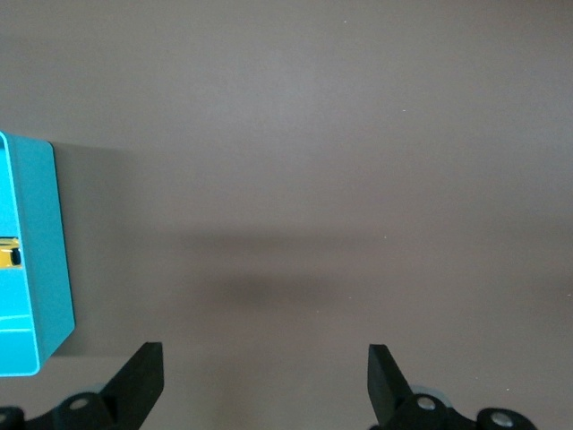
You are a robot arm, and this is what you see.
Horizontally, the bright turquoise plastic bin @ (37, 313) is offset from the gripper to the left.
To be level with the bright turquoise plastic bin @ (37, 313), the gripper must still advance 11.1 in.
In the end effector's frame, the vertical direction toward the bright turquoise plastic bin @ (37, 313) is down.
